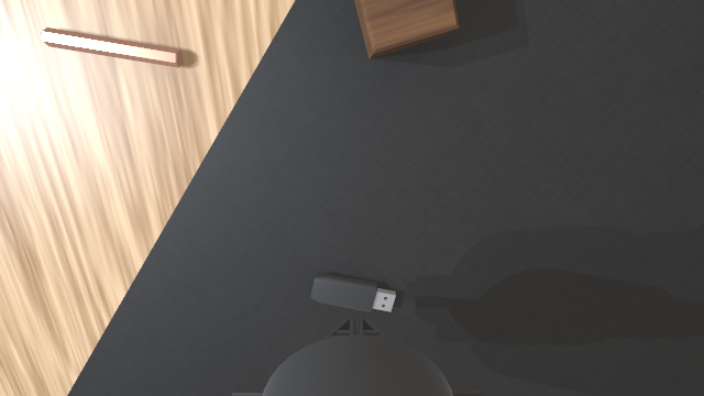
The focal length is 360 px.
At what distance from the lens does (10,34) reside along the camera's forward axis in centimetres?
17.4

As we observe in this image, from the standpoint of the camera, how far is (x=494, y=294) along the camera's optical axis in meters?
0.22

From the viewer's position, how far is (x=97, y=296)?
219 millimetres

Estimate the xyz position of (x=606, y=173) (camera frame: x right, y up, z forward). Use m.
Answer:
(0.140, 0.014, 0.197)

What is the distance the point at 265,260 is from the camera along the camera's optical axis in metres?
0.21

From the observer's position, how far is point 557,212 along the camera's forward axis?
0.668ft

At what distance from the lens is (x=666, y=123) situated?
0.19 meters

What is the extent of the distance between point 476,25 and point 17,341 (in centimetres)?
33.0

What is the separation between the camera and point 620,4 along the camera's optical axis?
0.562ft

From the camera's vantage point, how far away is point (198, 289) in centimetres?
21.7

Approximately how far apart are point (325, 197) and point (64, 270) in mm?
163

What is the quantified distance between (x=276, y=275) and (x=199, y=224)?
5.3cm

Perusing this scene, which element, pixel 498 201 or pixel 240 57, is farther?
pixel 498 201

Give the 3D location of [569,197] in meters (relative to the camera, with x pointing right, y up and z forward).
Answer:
(0.122, 0.000, 0.201)

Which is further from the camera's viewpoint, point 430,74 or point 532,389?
point 532,389

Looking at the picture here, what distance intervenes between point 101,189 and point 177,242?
0.05 m

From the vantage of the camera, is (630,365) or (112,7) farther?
(630,365)

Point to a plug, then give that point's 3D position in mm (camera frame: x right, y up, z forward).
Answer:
(351, 293), at (0, -56, 210)

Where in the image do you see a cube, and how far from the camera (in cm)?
(404, 23), 14.1 cm
